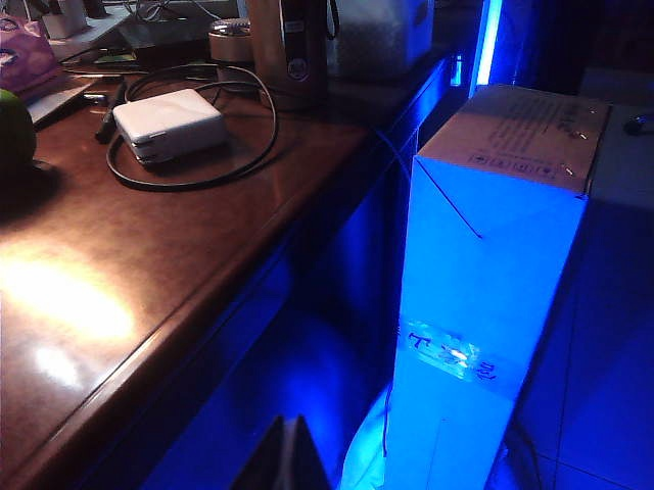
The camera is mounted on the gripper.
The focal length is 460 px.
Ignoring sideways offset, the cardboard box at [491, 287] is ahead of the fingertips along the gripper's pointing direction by 22.5 centimeters.
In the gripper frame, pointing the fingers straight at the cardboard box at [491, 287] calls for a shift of 12.5 centimeters right and 13.2 centimeters down.
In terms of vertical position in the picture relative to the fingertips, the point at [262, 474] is further down.
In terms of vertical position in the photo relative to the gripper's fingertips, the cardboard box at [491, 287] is further up.
